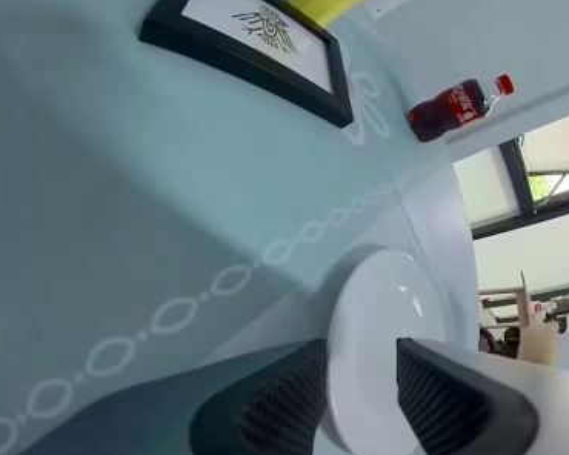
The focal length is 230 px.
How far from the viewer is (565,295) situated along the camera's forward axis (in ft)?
4.47

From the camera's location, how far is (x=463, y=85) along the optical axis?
0.737ft

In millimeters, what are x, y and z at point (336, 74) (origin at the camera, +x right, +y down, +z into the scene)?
(38, -134, 179)

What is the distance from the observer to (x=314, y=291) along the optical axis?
4.92 inches

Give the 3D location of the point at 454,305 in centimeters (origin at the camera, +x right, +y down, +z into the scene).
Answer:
(20.9, 10.2, 23.3)

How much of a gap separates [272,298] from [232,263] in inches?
0.99

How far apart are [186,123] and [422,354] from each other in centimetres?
14.3

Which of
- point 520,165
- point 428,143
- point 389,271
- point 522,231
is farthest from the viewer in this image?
point 522,231

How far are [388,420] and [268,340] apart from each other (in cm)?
10.3

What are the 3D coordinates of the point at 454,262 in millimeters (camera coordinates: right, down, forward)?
(239, 51, 271)

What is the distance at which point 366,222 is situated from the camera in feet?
0.55

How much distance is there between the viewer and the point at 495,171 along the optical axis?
958 millimetres

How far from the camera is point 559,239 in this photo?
3.308ft

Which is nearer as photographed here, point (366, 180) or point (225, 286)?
point (225, 286)

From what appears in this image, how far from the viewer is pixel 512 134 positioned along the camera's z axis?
1.775 ft

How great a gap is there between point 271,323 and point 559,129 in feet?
5.73

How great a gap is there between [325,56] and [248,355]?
23.2 centimetres

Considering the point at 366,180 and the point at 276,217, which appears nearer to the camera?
the point at 276,217

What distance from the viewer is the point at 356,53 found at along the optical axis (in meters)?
0.25

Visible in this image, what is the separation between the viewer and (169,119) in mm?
105

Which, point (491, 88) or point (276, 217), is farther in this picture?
point (491, 88)

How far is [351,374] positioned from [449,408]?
0.07 meters

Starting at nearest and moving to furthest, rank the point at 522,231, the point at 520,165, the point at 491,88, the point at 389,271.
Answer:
the point at 389,271 → the point at 491,88 → the point at 520,165 → the point at 522,231
